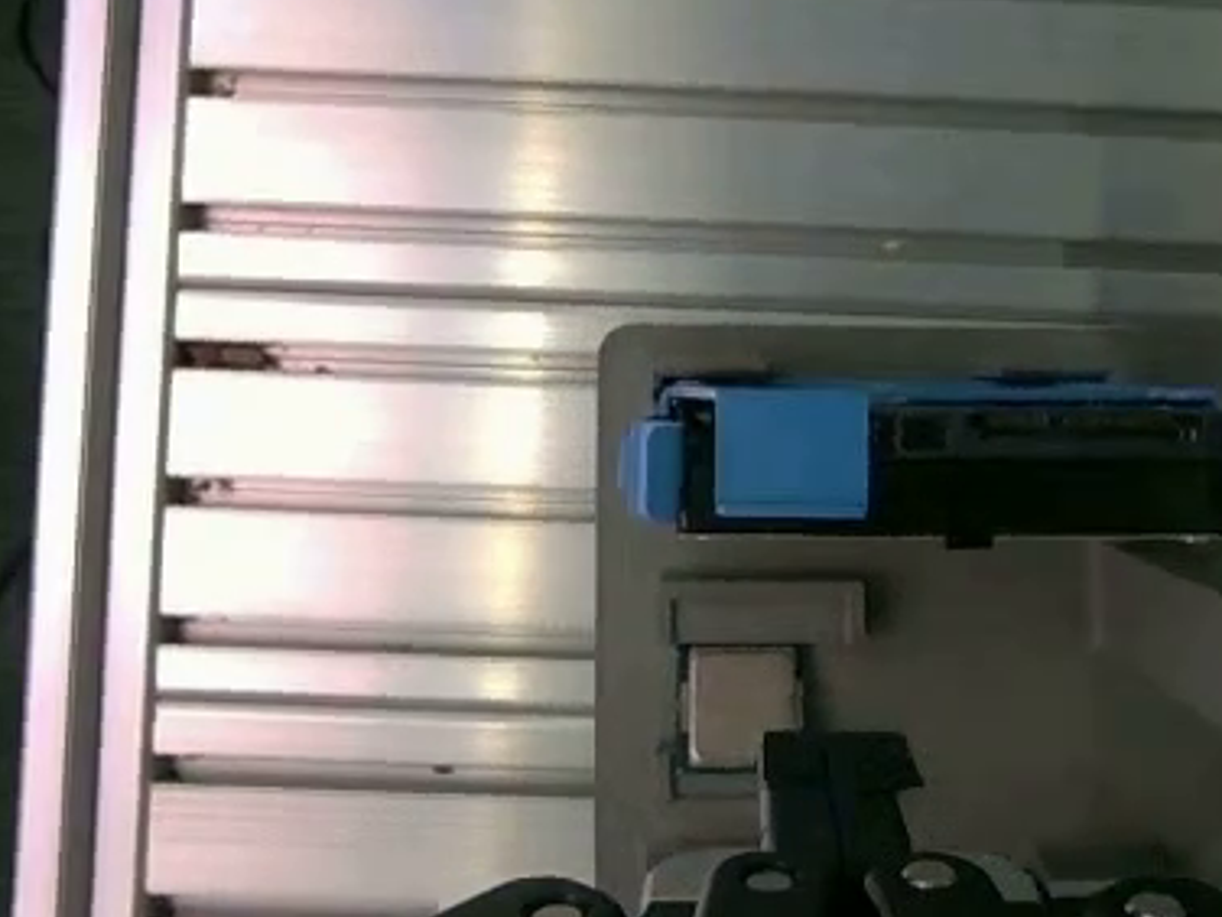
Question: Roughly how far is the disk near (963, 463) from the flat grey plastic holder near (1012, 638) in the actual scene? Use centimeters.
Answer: 16.6 centimetres

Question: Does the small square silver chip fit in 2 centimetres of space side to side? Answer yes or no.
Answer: no

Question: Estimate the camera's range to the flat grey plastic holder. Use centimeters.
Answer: 37.0 centimetres

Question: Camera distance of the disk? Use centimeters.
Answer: 22.4 centimetres

